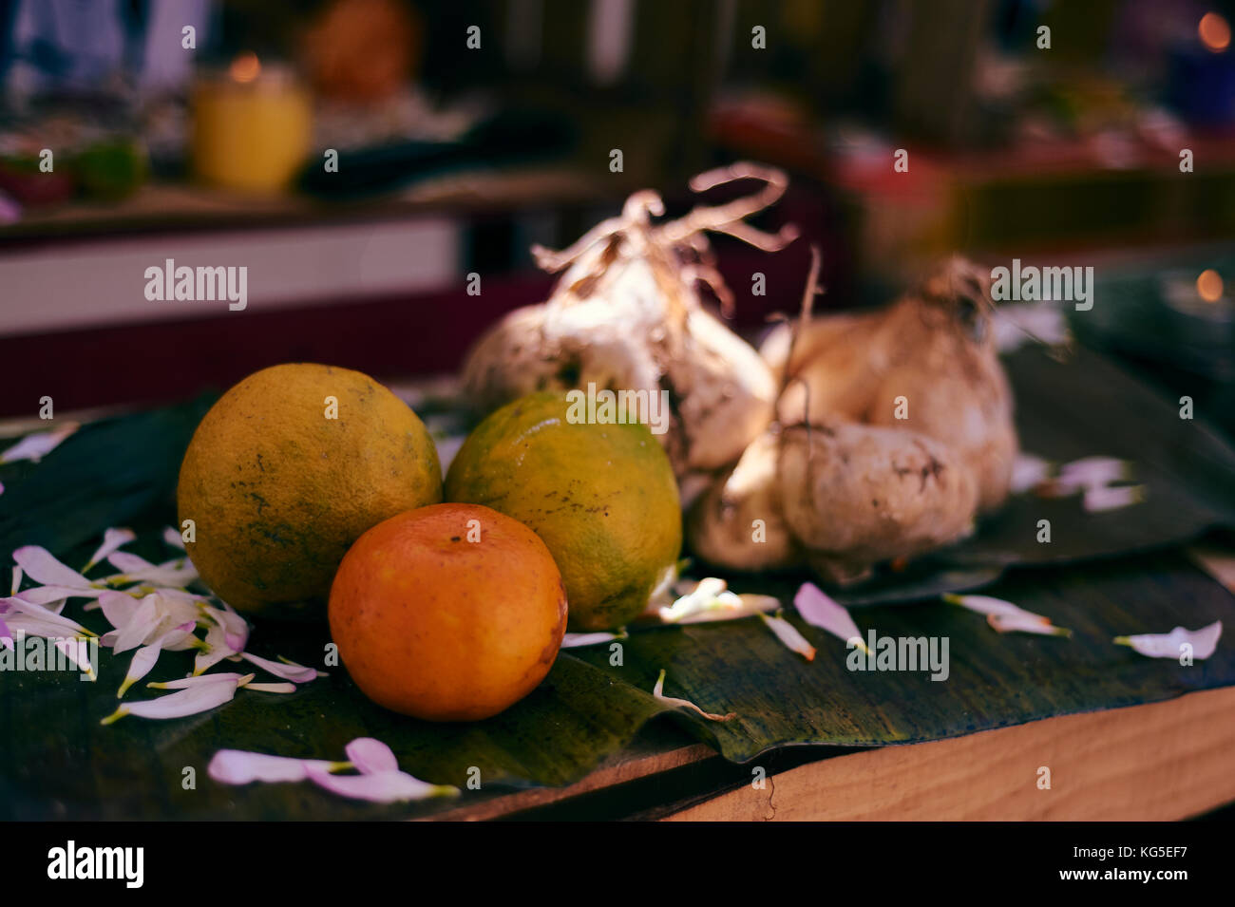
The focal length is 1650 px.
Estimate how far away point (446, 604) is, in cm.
44.2
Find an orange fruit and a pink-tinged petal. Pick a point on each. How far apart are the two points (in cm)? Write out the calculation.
Orange fruit: pixel (447, 613), depth ≈ 44.1 cm
Pink-tinged petal: pixel (378, 786), depth ≈ 43.2 cm
Offset across the image ≈ 4.8 cm
Depth offset = 44.1 − 43.2 = 0.9 cm
Distance = √(offset across the image² + depth offset²) = √(4.8² + 0.9²) = 4.9 cm
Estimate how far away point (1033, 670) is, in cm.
51.6
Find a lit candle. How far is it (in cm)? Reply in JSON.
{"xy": [250, 126], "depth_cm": 91.5}
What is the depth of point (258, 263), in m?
1.234
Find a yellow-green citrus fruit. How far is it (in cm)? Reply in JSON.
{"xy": [297, 481], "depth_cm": 47.1}
